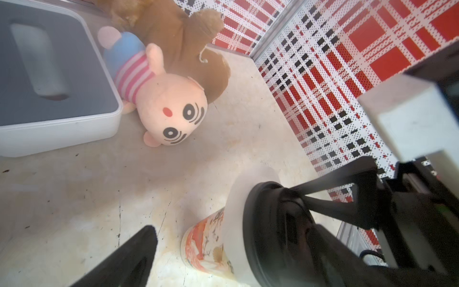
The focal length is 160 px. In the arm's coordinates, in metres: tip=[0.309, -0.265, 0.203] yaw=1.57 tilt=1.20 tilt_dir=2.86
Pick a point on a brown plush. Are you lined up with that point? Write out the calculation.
Brown plush: pixel (156, 20)
Spot straight below the gripper: (151, 254)
Gap right in the picture ~ -0.103 m, ignoring height (the point only appears right of the landing spot because of the viewpoint)
Gap up in the picture ~ 0.287 m
Picture right, in the arm's axes = (cos(yaw), sin(yaw)) = (cos(1.57), sin(1.57)) = (0.001, 1.000)
Picture up, in the arm's axes = (-sin(yaw), cos(yaw)) = (-1.000, 0.001)
Move = gap right * picture right + gap up * picture up = -0.103 * (0.001, 1.000) + 0.287 * (-1.000, 0.001) = (-0.287, -0.103) m
Target = tip + move = (0.309, -0.265) + (-0.287, -0.103) = (0.022, -0.368) m
Length of the move = sqrt((-0.287)**2 + (-0.103)**2) = 0.305 m
Lined up (within 0.02 m)? 0.305 >= 0.02, so no
